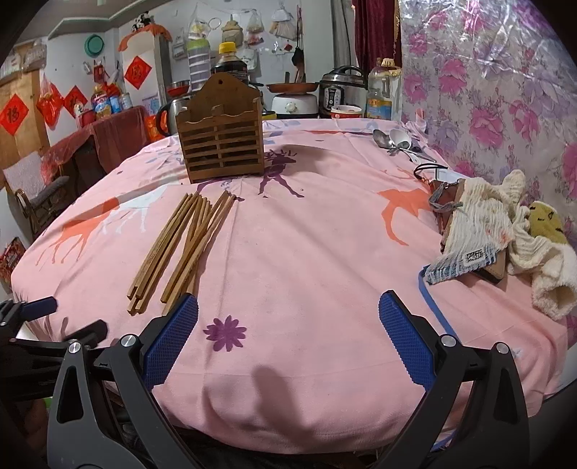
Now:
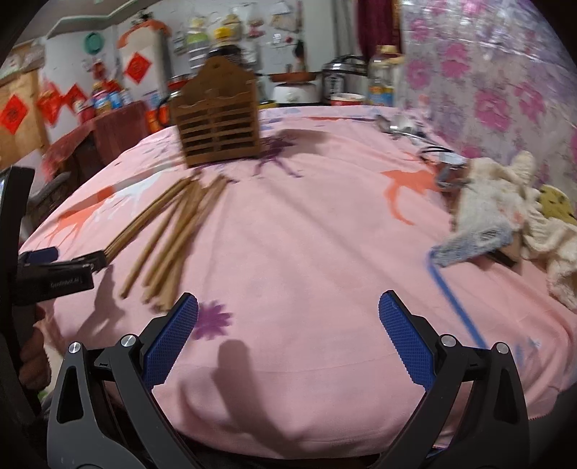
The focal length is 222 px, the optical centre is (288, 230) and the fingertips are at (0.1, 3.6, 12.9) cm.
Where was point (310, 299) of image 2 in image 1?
[317, 316]
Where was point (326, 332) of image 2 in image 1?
[331, 343]
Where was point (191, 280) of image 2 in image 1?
[206, 297]
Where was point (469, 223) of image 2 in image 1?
[457, 244]
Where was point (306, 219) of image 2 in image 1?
[310, 240]
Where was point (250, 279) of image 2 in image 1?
[261, 297]
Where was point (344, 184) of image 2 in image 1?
[345, 205]
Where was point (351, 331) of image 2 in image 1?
[353, 342]
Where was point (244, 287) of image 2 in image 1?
[256, 304]
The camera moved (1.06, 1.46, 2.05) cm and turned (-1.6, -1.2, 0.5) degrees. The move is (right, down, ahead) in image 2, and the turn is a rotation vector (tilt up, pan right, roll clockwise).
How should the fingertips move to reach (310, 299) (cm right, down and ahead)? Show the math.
In image 1: (317, 316)
Lens distortion: small
With the camera's turn undone = (317, 316) rotated by (1.6, 1.2, -0.5) degrees = (322, 309)
Disparity in x = 322 - 310 = 12 px
Pixels from centre = 322 - 288 = 34 px
Depth = (focal length * move right - pixels from centre * move ahead) / disparity = (222 * 1.06 - 34 * 2.05) / 12 = (235.32 - 69.7) / 12 = 165.62 / 12 = 13.8 cm
Right of the camera ~ 1.4 cm
Down from the camera ~ 4.5 cm
Offset = (right, down, depth) - fingertips = (1.4, 4.5, 13.8) - (0.1, 3.6, 12.9) = (1.3, 0.9, 0.9) cm
Between the fingers? maybe
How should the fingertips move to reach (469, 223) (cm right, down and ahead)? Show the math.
In image 1: (457, 244)
Lens distortion: too large to triangulate
Depth by eye ~ 14.2 cm
Right of the camera ~ 15.3 cm
Down from the camera ~ -0.6 cm
Offset = (right, down, depth) - fingertips = (15.3, -0.6, 14.2) - (0.1, 3.6, 12.9) = (15.2, -4.2, 1.3) cm
Between the fingers? no
